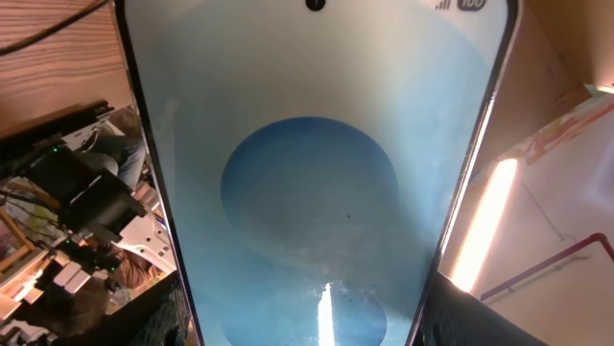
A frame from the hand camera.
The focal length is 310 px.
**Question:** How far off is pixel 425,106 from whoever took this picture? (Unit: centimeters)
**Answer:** 6.5 cm

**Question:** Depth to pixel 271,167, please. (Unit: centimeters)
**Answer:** 7.2 cm

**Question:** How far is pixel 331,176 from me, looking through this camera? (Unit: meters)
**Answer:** 0.073 m

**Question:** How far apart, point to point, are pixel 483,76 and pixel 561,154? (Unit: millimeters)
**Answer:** 3032 mm

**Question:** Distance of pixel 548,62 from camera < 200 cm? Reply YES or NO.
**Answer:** YES

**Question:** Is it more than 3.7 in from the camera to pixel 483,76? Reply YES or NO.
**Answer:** NO

